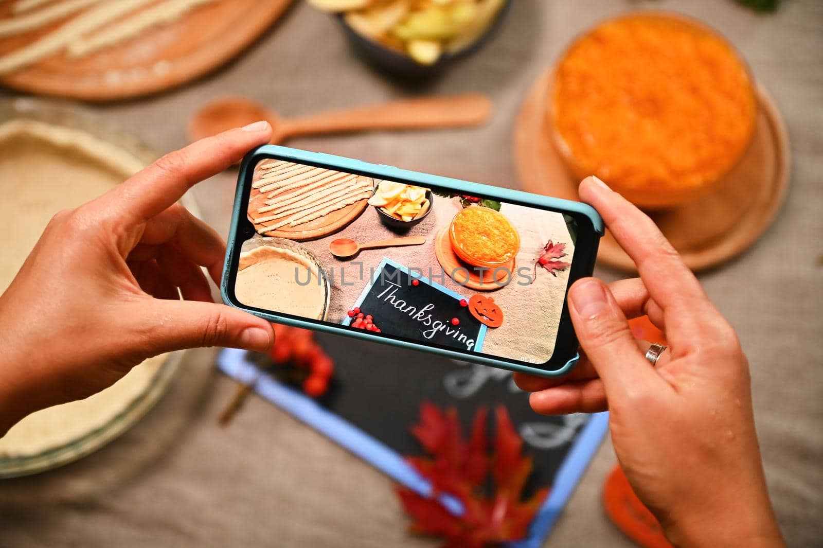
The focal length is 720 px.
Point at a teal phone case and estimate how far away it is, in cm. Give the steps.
Pixel: (417, 181)
Edges: (236, 204), (588, 273)
Size in pixels = √((588 - 236)² + (273 - 204)²) = 359 px
True size ≈ 17.2 cm
Depth = focal length · true size / size in pixels = 720 · 17.2 / 359 = 34.5 cm
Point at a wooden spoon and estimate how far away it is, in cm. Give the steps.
Pixel: (344, 118)
Edges: (189, 125), (489, 110)
Size in pixels = √((489 - 189)² + (125 - 110)²) = 300 px
True size ≈ 21.3 cm
Depth = focal length · true size / size in pixels = 720 · 21.3 / 300 = 51.1 cm
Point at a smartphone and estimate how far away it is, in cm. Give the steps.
Pixel: (408, 260)
Edges: (234, 224), (566, 289)
Size in pixels = √((566 - 234)² + (289 - 224)²) = 338 px
True size ≈ 16.6 cm
Depth = focal length · true size / size in pixels = 720 · 16.6 / 338 = 35.4 cm
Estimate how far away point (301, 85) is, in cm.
52.0
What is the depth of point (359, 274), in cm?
35.3
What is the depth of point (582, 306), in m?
0.334
